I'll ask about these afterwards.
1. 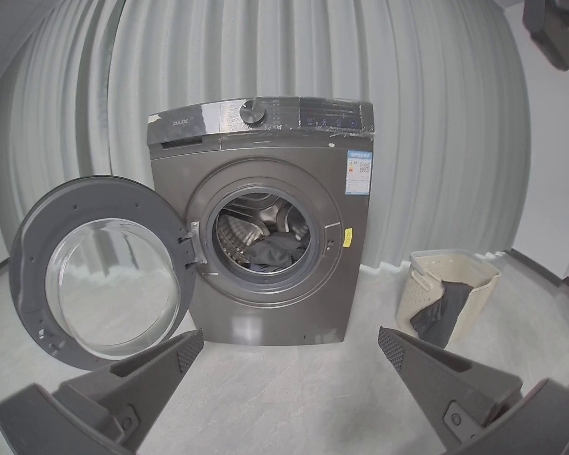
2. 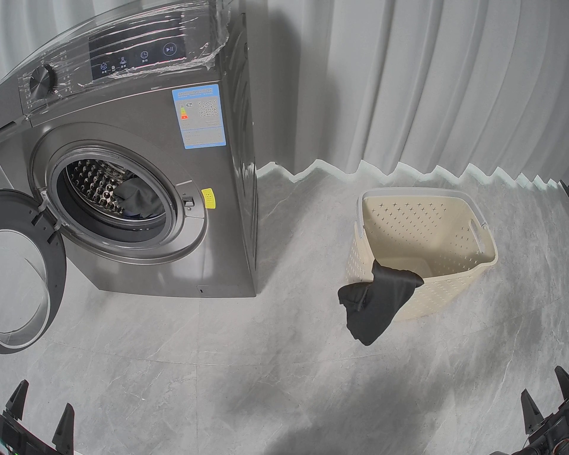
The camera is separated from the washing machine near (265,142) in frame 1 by forty-two centimetres.
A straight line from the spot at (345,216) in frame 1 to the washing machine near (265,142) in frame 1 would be twenty-seven centimetres long.
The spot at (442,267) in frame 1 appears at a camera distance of seventy centimetres.
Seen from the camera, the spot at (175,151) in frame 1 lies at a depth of forty-two centimetres.
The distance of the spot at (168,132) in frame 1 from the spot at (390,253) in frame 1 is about one hundred thirty-five centimetres.
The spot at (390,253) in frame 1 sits one hundred eighteen centimetres from the camera.
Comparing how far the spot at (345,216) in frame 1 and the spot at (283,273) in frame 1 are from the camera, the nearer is the spot at (345,216) in frame 1.
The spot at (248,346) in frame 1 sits sixty-seven centimetres from the camera.
